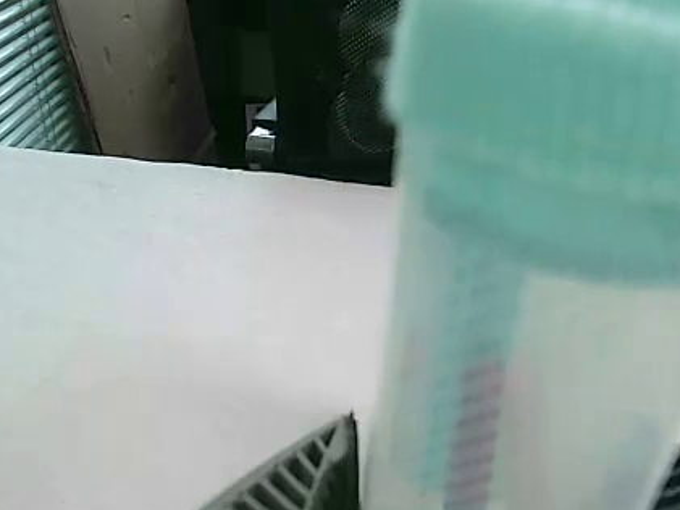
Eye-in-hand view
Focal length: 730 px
- Is it the case that pixel (294, 205) is closer to the camera than pixel (117, 99)?
- yes
- Given 40 cm, is pixel (2, 18) nearer the camera than that?
- no
- I wonder if pixel (10, 438) is further away from the camera than pixel (296, 92).
- no
- Let me know the depth of pixel (115, 310). In cm, please. A rough figure will do.
- 36 cm
- Tell me how far into the scene pixel (315, 18) sits, measured from the camera. In cm, please. A rough figure will do.
- 61 cm
- What's the 3D distance pixel (296, 92) to pixel (117, 99), in cm? A rough figure will do.
- 51 cm
- Distance of pixel (10, 438) relative to pixel (315, 18), in cm? A rough figure will do.
- 43 cm
